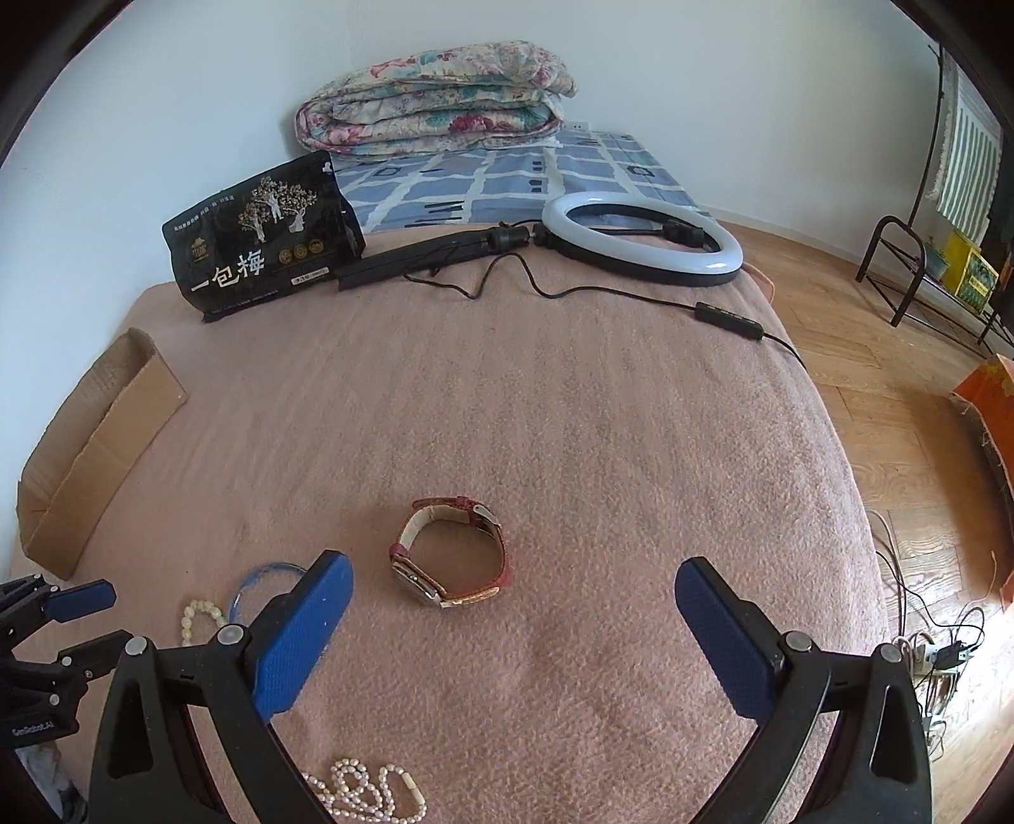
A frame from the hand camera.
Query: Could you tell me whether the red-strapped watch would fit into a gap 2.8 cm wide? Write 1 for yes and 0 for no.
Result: 0
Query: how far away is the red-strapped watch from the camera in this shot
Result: 20.0 cm.
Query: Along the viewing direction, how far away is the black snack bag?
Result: 32.8 cm.
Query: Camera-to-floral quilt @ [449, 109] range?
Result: 73.2 cm.
